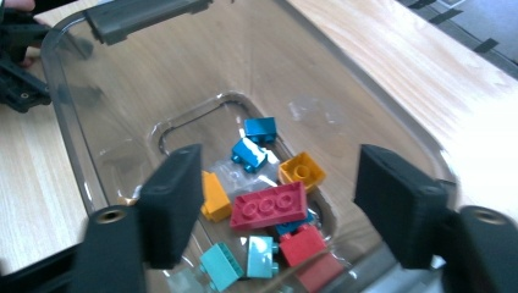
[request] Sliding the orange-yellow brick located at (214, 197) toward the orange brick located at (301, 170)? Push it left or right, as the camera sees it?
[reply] right
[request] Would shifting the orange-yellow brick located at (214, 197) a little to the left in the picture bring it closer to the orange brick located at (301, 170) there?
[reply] no
